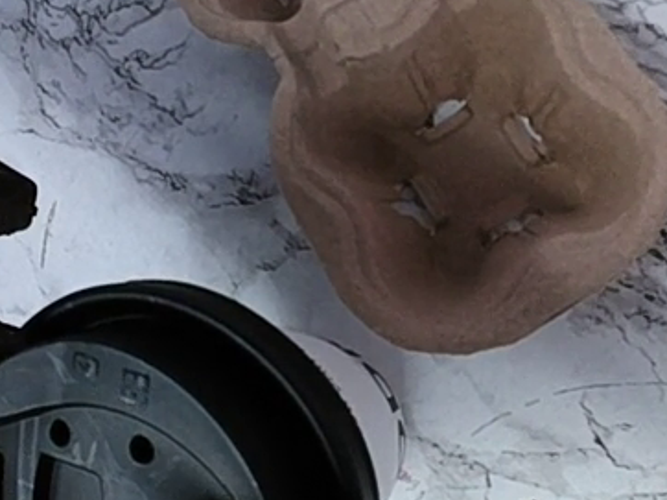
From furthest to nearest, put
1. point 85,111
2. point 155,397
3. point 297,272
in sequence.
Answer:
1. point 85,111
2. point 297,272
3. point 155,397

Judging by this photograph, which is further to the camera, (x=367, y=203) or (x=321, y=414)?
(x=367, y=203)

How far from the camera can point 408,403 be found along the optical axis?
0.681 ft

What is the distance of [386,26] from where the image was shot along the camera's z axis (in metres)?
0.178

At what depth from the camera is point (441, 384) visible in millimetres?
206

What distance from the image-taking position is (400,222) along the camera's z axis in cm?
19.3

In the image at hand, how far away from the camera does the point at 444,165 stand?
21.1 cm

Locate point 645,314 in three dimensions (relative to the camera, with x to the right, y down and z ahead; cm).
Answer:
(10.1, 2.2, 18.9)

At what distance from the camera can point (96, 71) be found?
0.860ft

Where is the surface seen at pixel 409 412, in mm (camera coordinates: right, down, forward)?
(25, 54, 207)

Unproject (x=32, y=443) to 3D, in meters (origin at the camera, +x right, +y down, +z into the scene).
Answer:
(-0.054, 0.035, 0.102)

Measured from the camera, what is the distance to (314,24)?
0.188 meters

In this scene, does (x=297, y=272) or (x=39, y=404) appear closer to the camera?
(x=39, y=404)

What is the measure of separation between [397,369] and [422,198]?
5.8 centimetres

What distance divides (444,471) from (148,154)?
0.165 metres

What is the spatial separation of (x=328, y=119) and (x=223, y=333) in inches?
4.30

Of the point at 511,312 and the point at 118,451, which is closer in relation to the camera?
the point at 118,451

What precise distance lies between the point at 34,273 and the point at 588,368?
0.739ft

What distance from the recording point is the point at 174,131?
0.246 metres

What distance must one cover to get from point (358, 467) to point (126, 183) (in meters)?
0.187

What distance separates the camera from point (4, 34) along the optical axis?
284 mm

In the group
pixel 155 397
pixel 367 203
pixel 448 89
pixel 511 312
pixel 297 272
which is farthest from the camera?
pixel 297 272

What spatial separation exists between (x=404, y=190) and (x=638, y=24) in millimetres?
105
